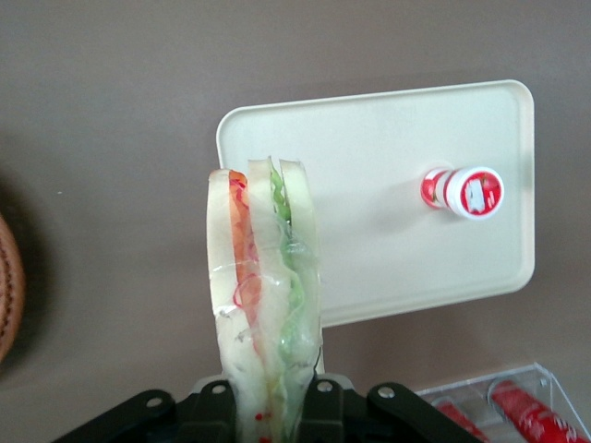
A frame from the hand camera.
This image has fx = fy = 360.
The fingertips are 0.26m off the table.
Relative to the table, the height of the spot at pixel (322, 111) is 0.00m.
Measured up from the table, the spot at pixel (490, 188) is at 0.08m.
